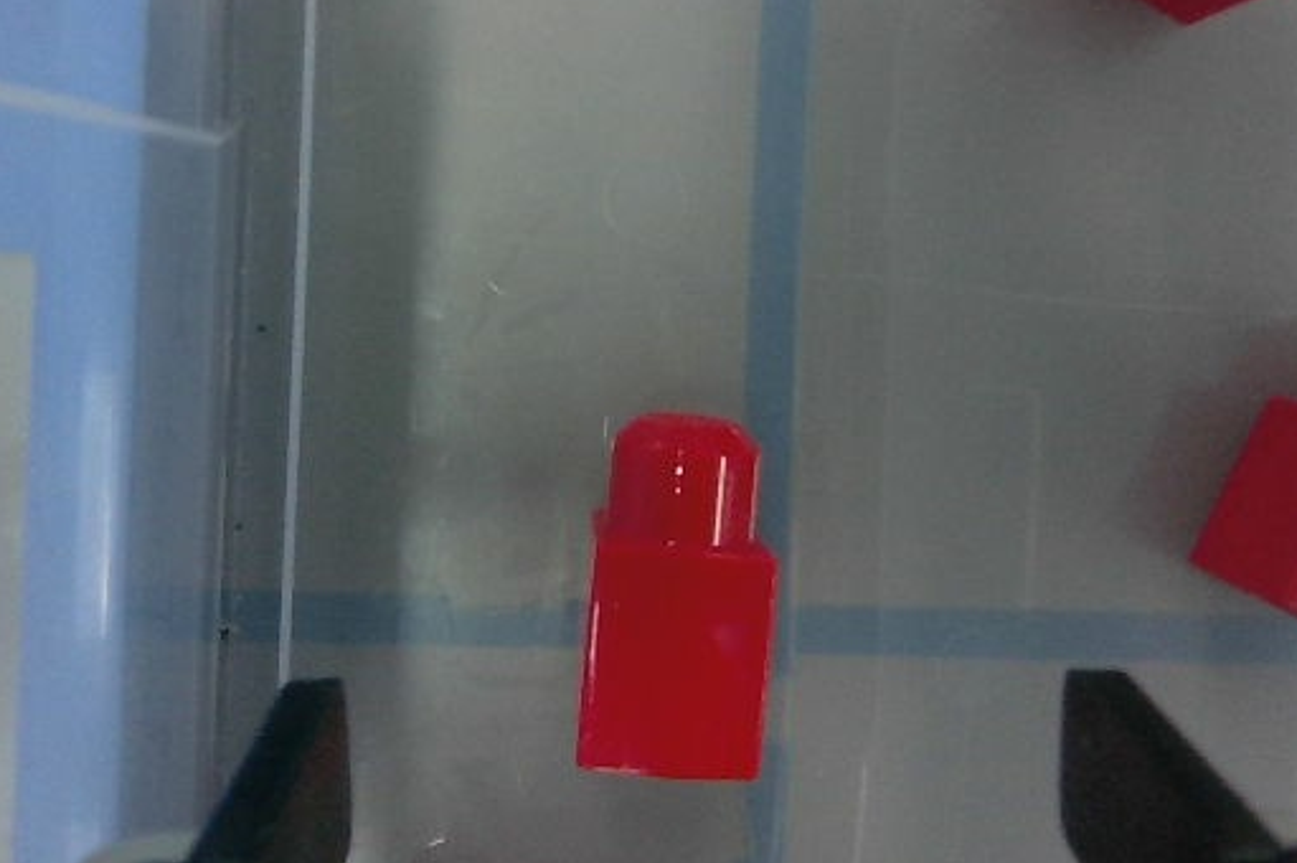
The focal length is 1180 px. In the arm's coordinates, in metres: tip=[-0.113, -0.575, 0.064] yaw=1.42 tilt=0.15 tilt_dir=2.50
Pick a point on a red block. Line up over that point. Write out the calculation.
Red block: at (676, 612)
Where the gripper would land: (670, 635)
Error right in the image ≈ 0.002 m
Error up in the image ≈ 0.003 m
Image right, in the arm's axes = (cos(yaw), sin(yaw)) = (cos(1.42), sin(1.42)) = (0.150, 0.989)
Image up, in the arm's axes = (-sin(yaw), cos(yaw)) = (-0.989, 0.150)
Move = error right · image right + error up · image up = 0.002 · (0.150, 0.989) + 0.003 · (-0.989, 0.150) = (-0.003, 0.002) m
New position = tip + move = (-0.113, -0.575) + (-0.003, 0.002) = (-0.116, -0.573) m
Distance to move = √((-0.003)² + 0.002²) = 0.004 m
Already lined up (within 0.02 m)? 0.004 < 0.02, so yes
